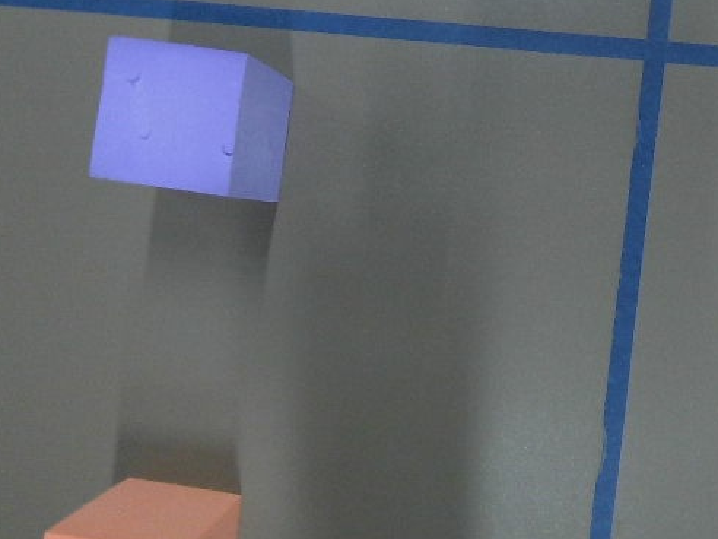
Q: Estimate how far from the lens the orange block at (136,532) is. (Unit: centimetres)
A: Approximately 28.3 cm.
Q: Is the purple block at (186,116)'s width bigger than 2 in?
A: Yes.
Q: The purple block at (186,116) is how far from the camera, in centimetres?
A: Approximately 27.6 cm.
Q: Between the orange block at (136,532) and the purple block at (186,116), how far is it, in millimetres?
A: Approximately 176 mm.
